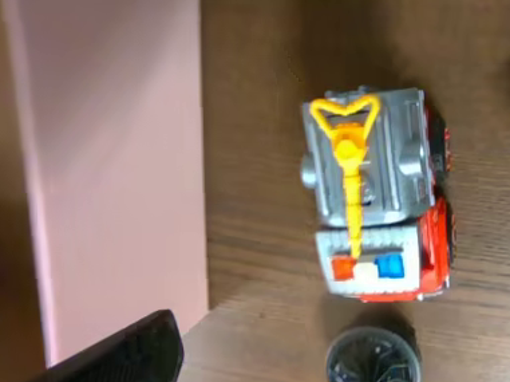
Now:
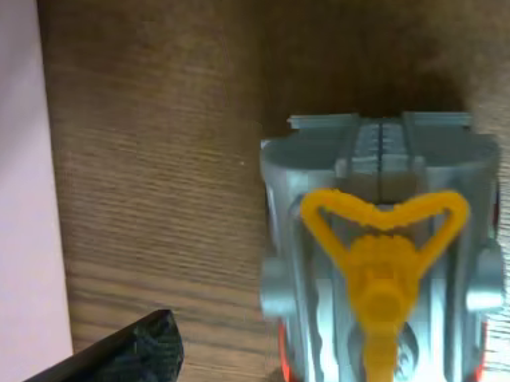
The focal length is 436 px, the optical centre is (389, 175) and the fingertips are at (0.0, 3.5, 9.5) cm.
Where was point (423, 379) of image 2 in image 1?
[382, 213]
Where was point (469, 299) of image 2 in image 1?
[401, 165]
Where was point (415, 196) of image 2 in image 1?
[357, 99]
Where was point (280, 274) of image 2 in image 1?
[310, 160]
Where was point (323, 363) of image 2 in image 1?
[330, 203]
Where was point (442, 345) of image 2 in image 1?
[390, 192]
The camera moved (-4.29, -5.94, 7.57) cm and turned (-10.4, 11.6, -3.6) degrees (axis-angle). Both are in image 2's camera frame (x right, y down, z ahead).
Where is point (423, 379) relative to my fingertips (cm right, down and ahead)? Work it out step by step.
In image 1: (382, 213)
Lens distortion: small
With the camera's turn undone = (382, 213) rotated by (10.4, -11.6, 3.6) degrees = (292, 130)
Shift in y = 130 − 379 = -249 px
Pixels from centre = 130 − 175 = -45 px
Depth = (focal length × move down − pixels from centre × move ahead) / shift = (436 × (-5.94) − (-45) × 7.57) / (-249) = (-2589.84 − (-340.65)) / (-249) = -2249.19 / (-249) = 9.0 cm
Right of the camera = (x − centre x) × depth / focal length = (423 − 389) × 9.0 / 436 = 0.7 cm
Down from the camera = (y − centre y) × depth / focal length = (379 − 175) × 9.0 / 436 = 4.2 cm
Offset = (right, down, depth) − fingertips = (0.7, 4.2, 9.0) − (0.0, 3.5, 9.5) = (0.7, 0.7, -0.5) cm
Between the fingers? yes
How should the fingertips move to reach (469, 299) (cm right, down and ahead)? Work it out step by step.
In image 1: (401, 165)
Lens distortion: small
With the camera's turn undone = (401, 165) rotated by (10.4, -11.6, 3.6) degrees = (314, 82)
Shift in y = 82 − 299 = -217 px
Pixels from centre = 82 − 175 = -93 px
Depth = (focal length × move down − pixels from centre × move ahead) / shift = (436 × (-5.94) − (-93) × 7.57) / (-217) = (-2589.84 − (-704.01)) / (-217) = -1885.83 / (-217) = 8.7 cm
Right of the camera = (x − centre x) × depth / focal length = (469 − 389) × 8.7 / 436 = 1.6 cm
Down from the camera = (y − centre y) × depth / focal length = (299 − 175) × 8.7 / 436 = 2.5 cm
Offset = (right, down, depth) − fingertips = (1.6, 2.5, 8.7) − (0.0, 3.5, 9.5) = (1.6, -1.0, -0.8) cm
Between the fingers? maybe
